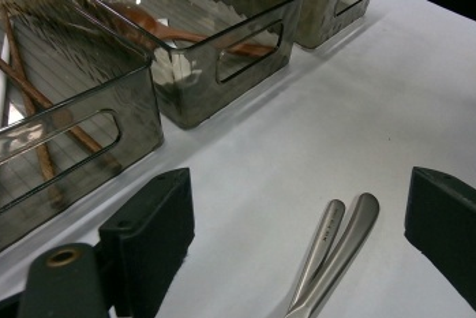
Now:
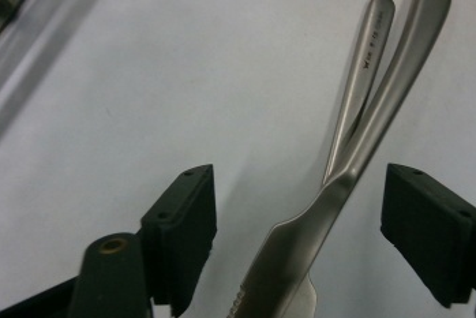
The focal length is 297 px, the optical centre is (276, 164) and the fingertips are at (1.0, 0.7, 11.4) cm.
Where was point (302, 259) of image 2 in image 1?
out of view
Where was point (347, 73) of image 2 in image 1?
[312, 242]
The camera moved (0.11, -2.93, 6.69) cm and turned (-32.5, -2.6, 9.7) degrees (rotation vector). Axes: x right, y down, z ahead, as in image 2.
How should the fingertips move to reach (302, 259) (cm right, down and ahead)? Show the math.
In image 1: out of view, so can't triangulate
Depth ≈ 12.0 cm
Right of the camera = (x - centre x) · depth / focal length = (302 - 276) · 12.0 / 297 = 1.1 cm
Down from the camera = (y - centre y) · depth / focal length = (259 - 164) · 12.0 / 297 = 3.8 cm
From the fingertips = (right, down, depth) - fingertips = (1.1, 3.8, 12.0) - (1.0, 0.7, 11.4) = (0.1, 3.1, 0.6) cm
If I closed now, would that point be between the fingertips? no
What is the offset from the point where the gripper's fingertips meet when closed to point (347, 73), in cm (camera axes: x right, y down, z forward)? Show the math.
In image 1: (312, 242)
Lens distortion: small
With the camera's turn undone = (312, 242) rotated by (32.5, 2.6, -9.7) degrees = (325, 61)
Disparity in x = 325 - 347 = -22 px
Pixels from centre = 325 - 276 = 49 px
Depth = (focal length · move right - pixels from centre · move ahead) / disparity = (297 · 0.11 - 49 · 6.69) / (-22) = (32.67 - 327.81) / (-22) = -295.14 / (-22) = 13.4 cm
Right of the camera = (x - centre x) · depth / focal length = (347 - 276) · 13.4 / 297 = 3.2 cm
Down from the camera = (y - centre y) · depth / focal length = (73 - 164) · 13.4 / 297 = -4.1 cm
From the fingertips = (right, down, depth) - fingertips = (3.2, -4.1, 13.4) - (1.0, 0.7, 11.4) = (2.2, -4.8, 2.0) cm
If I closed now, would that point be between the fingertips? no
